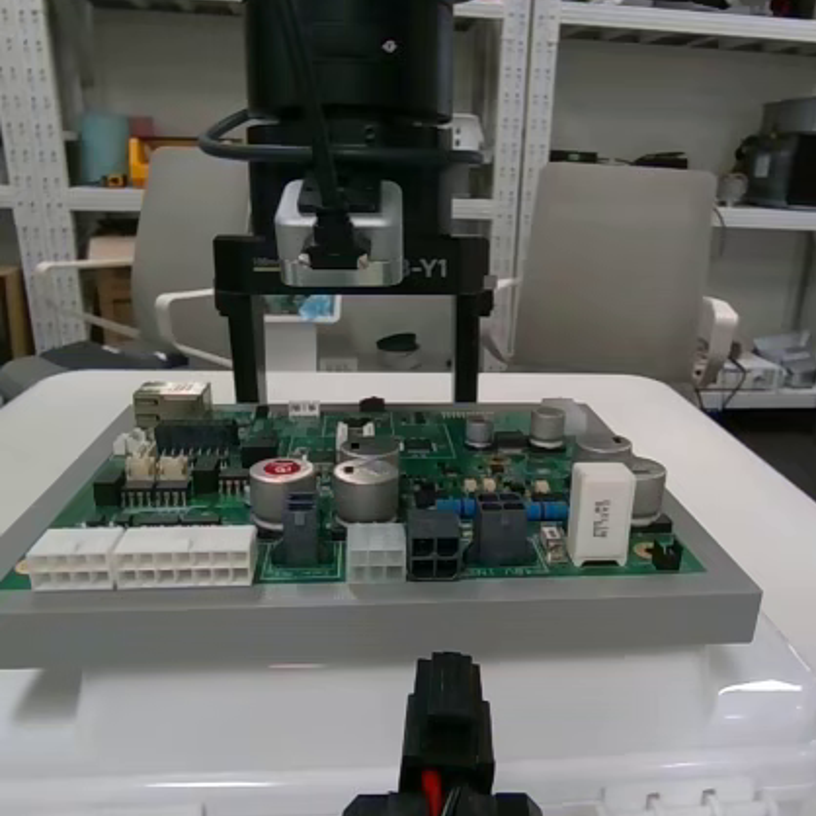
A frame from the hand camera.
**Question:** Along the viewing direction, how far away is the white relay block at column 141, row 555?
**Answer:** 17.6 centimetres

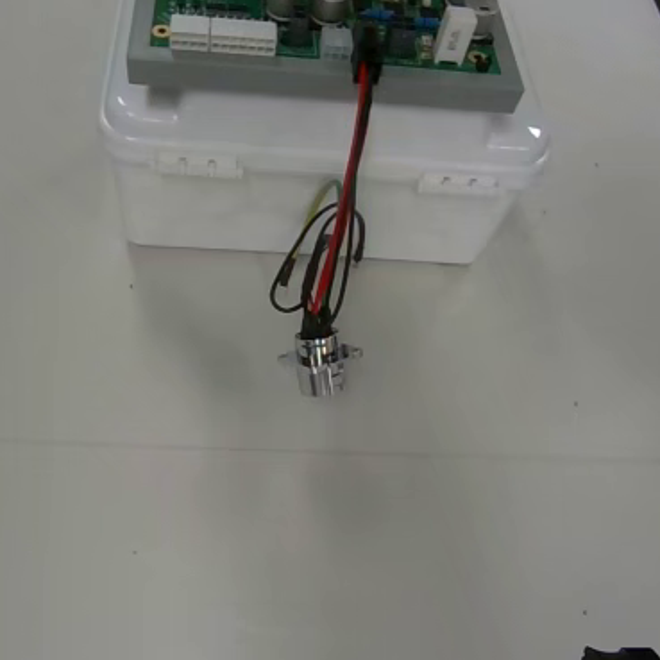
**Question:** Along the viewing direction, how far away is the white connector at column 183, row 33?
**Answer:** 32.7 centimetres

